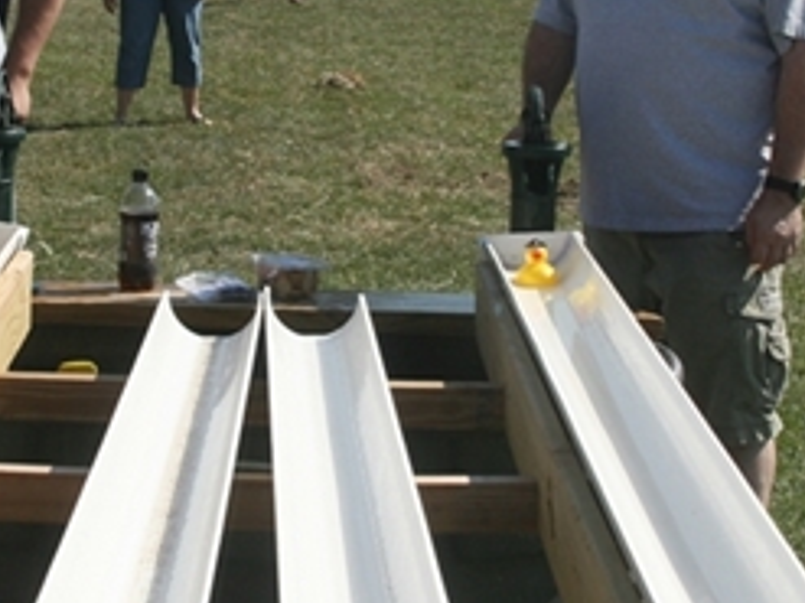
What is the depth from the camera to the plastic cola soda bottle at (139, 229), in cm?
451.6
